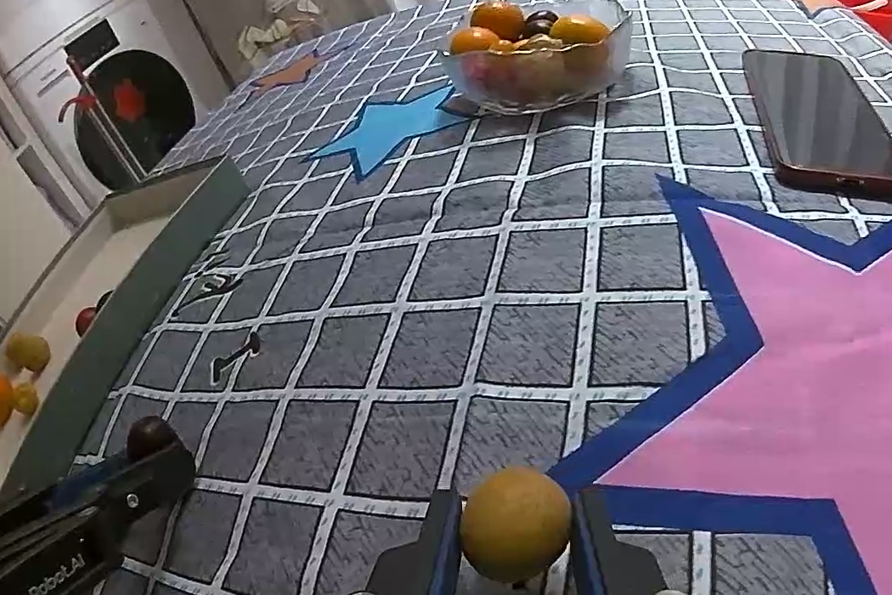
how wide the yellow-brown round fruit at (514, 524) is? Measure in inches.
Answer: around 1.0 in
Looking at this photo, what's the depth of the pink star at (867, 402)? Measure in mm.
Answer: around 141 mm
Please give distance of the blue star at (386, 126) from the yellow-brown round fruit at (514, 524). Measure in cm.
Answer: around 31.9 cm
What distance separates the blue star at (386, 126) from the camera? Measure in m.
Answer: around 0.331 m
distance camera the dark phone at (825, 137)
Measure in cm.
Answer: around 21.4 cm
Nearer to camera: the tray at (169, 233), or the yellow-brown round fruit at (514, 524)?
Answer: the yellow-brown round fruit
